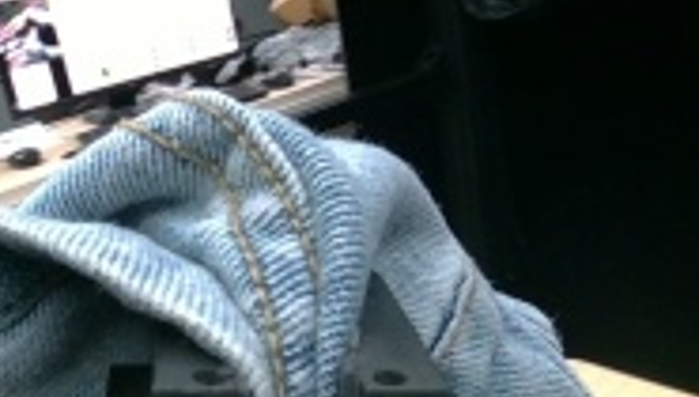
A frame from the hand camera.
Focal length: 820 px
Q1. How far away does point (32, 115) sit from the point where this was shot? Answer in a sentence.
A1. The camera is 1.87 m from point (32, 115).

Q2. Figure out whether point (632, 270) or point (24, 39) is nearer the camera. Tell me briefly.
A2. Point (632, 270), it seems.

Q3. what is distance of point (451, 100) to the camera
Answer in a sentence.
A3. It's roughly 1.54 m from the lens.

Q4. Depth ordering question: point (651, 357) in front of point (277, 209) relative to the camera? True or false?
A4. false

